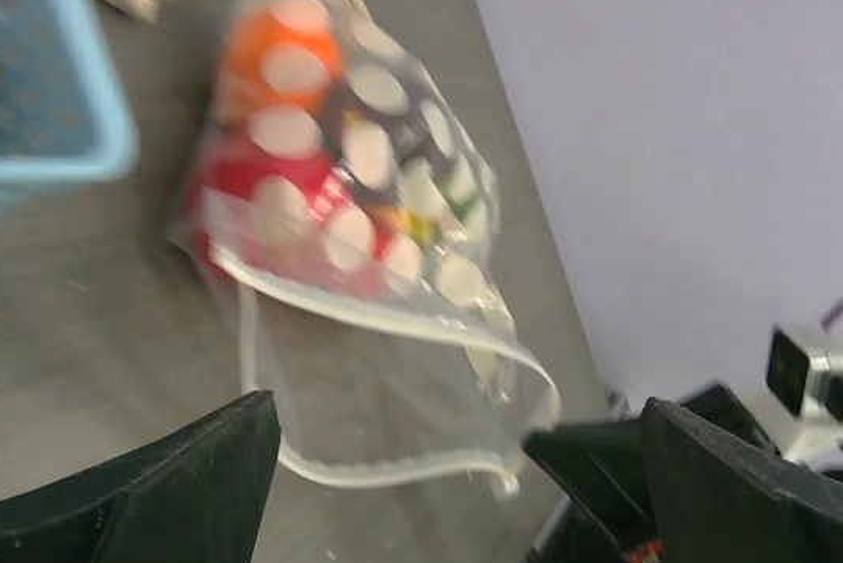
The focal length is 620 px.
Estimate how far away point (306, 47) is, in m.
0.304
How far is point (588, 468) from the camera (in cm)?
33.3
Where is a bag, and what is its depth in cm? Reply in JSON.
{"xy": [339, 223], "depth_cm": 28.3}
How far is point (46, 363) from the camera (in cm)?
24.0
